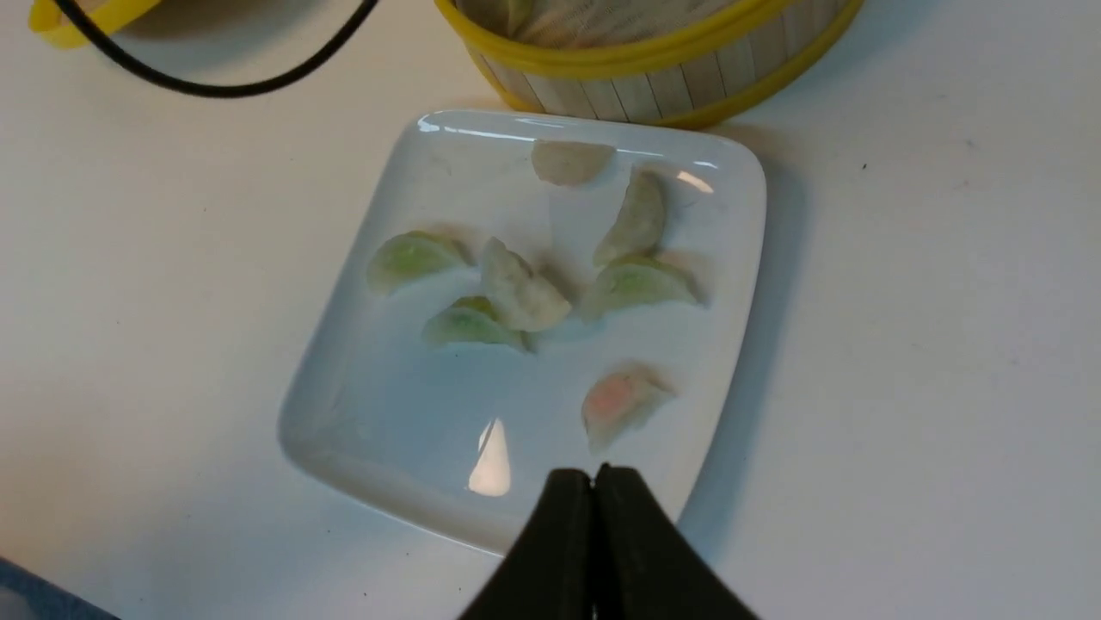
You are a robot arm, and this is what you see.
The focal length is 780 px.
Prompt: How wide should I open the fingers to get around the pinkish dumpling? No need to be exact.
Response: ~3 centimetres

